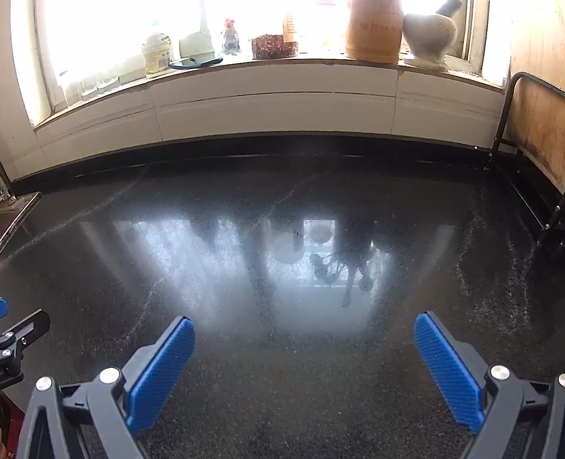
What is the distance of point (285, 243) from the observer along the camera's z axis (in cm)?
32.1

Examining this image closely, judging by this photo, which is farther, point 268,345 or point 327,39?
point 327,39

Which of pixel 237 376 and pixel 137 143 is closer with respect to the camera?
pixel 237 376

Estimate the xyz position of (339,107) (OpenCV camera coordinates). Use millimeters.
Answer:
(94, -209, 426)

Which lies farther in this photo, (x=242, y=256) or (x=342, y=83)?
(x=342, y=83)

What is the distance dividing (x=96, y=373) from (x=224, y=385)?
0.482ft

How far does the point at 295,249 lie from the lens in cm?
31.3

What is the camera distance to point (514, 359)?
175 millimetres

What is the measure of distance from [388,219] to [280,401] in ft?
0.838

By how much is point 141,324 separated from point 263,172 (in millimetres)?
296

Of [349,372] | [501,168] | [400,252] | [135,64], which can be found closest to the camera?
[349,372]

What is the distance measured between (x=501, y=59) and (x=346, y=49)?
30.9 centimetres

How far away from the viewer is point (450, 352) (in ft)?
0.242

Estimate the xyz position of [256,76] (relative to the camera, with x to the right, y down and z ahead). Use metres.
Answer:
(-0.048, -0.255, 0.405)

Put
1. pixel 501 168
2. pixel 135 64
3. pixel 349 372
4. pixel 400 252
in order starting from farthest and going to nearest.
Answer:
pixel 135 64
pixel 501 168
pixel 400 252
pixel 349 372

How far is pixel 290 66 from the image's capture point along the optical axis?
387 millimetres

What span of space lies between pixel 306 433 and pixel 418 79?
0.501m

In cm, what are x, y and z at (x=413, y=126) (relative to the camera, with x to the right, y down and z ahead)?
(23.1, -18.8, 42.5)

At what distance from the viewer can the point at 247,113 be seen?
45.4 cm

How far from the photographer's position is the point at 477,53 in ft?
1.197

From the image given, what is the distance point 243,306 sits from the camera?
26.2 cm

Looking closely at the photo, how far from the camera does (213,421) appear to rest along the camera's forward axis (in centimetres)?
17.8

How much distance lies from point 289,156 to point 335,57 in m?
0.195
